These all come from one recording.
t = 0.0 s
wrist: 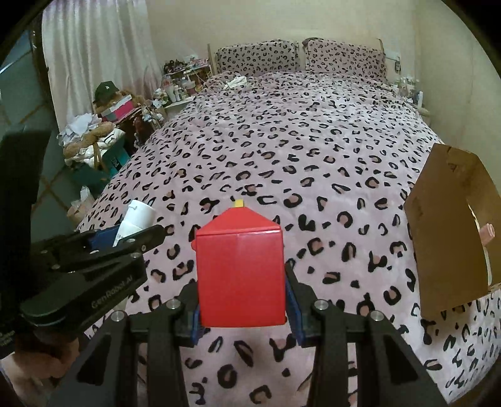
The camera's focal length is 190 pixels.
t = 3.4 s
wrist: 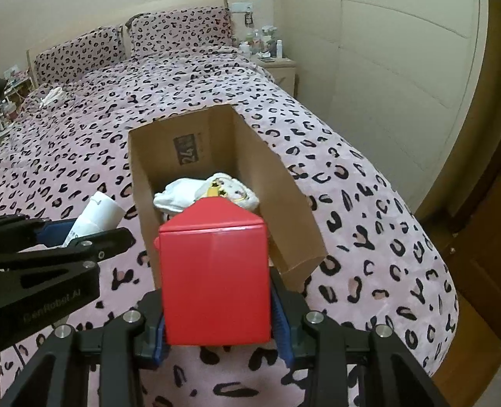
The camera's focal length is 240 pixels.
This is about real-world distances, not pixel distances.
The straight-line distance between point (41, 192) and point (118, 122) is 33.1 cm.
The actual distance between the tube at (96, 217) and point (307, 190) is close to 36.4 cm.
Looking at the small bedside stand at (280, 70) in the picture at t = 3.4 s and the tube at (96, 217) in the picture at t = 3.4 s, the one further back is the small bedside stand.
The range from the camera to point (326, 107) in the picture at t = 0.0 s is 66.1 cm.
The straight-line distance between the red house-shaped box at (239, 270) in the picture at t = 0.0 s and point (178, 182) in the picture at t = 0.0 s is 45.1 cm.
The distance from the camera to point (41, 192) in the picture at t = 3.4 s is 42.9 cm.
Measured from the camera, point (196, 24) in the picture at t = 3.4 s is 128.8 cm away.
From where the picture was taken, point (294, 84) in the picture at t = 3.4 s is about 165.1 cm away.
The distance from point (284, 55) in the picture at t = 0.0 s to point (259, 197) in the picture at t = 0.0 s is 153.8 cm.
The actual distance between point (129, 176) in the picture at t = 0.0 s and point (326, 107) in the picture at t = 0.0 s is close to 81.0 cm.
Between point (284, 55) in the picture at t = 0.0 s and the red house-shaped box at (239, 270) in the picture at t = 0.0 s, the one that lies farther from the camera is point (284, 55) in the picture at t = 0.0 s.
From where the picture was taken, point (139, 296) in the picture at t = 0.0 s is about 31.1 cm away.
